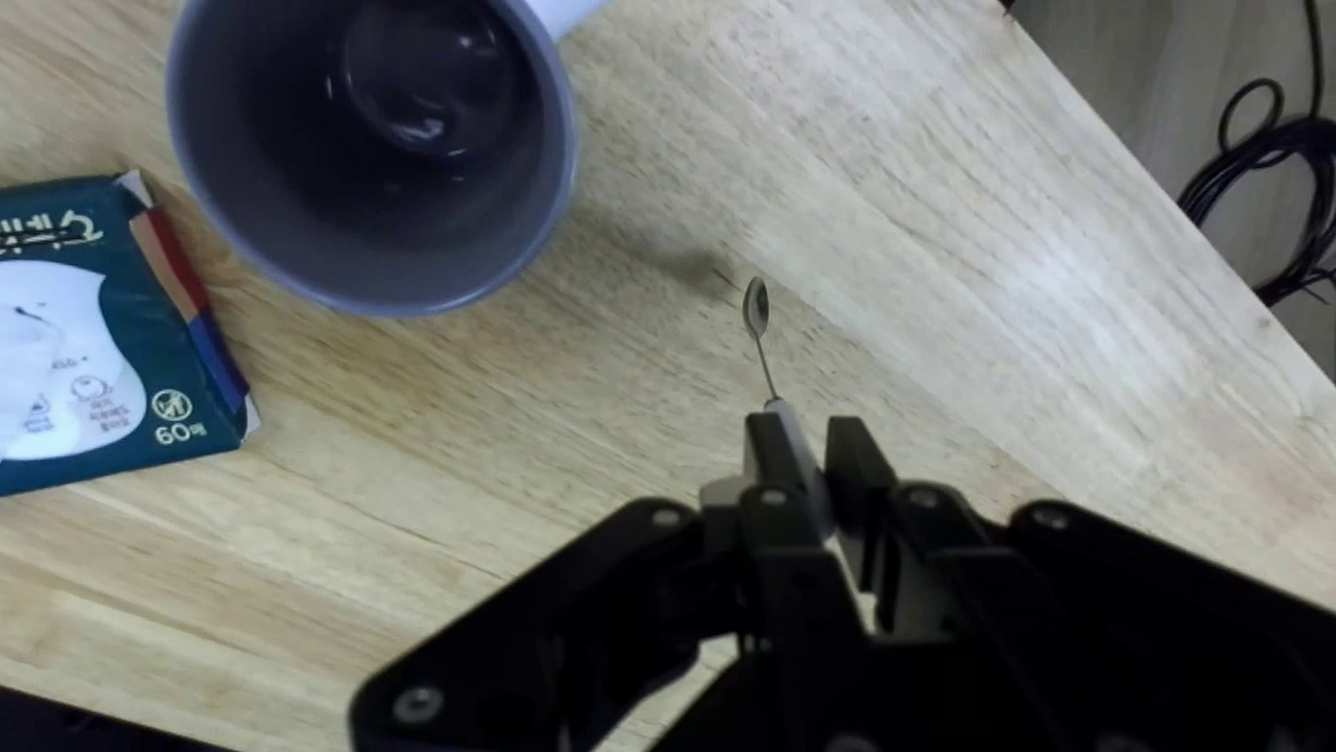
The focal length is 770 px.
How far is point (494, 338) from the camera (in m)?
0.33
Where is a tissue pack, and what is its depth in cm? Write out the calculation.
Location: (141, 405)
Endpoints: (77, 179), (131, 469)
Size in the image = √((131 - 77)² + (469 - 179)²) = 295 px
Actual size ≈ 11.3 cm
Distance = focal length × actual size / size in the image = 770 × 11.3 / 295 = 29.5 cm
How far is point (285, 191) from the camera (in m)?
0.19
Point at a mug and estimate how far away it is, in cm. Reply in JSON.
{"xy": [391, 231], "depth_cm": 22.1}
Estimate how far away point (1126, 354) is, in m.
0.40
